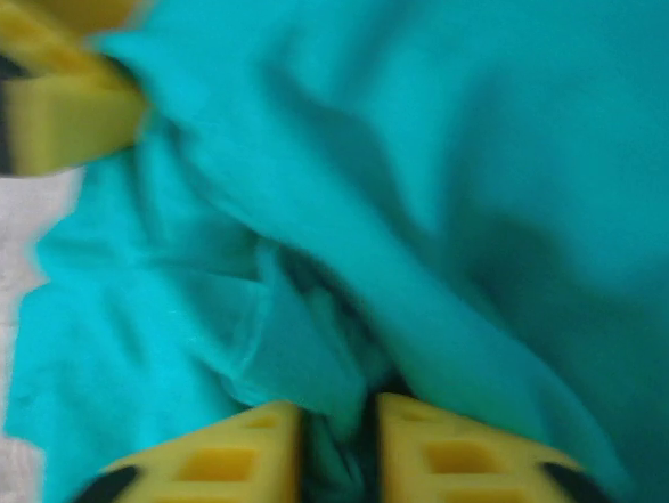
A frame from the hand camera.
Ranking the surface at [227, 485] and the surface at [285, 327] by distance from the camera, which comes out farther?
surface at [285, 327]
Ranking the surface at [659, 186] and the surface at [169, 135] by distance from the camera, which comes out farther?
surface at [169, 135]
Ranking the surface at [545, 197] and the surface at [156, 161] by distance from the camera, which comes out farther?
surface at [156, 161]
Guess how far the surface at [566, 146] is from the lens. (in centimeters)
9.1
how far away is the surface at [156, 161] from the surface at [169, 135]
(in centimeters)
0.9
